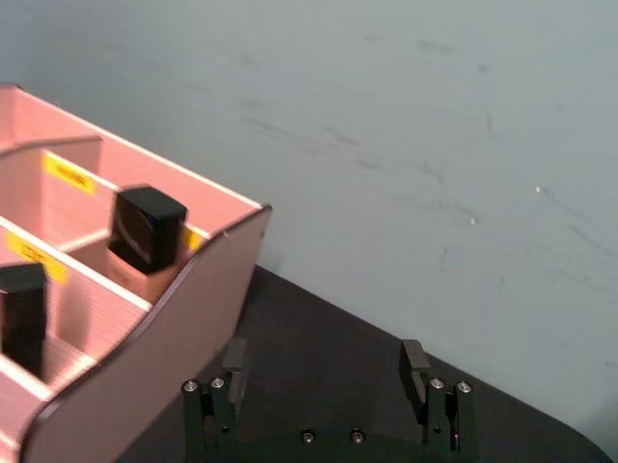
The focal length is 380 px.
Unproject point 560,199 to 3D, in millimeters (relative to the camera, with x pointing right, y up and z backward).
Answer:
(228, 29, -338)

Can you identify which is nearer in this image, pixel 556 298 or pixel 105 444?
pixel 105 444

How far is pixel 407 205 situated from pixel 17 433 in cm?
34.4

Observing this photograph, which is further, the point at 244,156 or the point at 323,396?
the point at 244,156

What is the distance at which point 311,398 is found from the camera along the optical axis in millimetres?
317

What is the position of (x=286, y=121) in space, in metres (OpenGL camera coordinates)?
(-0.022, 0.120, -0.412)

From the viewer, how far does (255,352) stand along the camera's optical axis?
0.34 metres

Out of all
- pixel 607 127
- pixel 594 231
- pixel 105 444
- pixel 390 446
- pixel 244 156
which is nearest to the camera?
pixel 390 446

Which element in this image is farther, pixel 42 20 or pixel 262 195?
pixel 42 20

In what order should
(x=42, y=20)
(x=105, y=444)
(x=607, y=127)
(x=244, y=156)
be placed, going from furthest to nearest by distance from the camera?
(x=42, y=20), (x=244, y=156), (x=607, y=127), (x=105, y=444)

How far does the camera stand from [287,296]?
424 mm

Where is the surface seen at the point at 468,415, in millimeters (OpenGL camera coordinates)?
(54, -61, -126)

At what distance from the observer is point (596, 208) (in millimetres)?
330

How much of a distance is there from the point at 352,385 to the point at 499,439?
0.14m

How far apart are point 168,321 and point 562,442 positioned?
1.244 feet

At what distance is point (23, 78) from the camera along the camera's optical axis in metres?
0.53

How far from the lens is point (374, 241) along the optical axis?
16.49 inches

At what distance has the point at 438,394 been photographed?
13.3 centimetres

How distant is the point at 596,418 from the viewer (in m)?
0.39

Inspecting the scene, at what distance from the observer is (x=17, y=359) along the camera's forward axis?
0.18 m

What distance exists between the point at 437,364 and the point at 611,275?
0.18 m

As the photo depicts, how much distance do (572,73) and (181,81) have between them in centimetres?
39.2

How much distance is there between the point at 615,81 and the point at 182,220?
0.34 meters
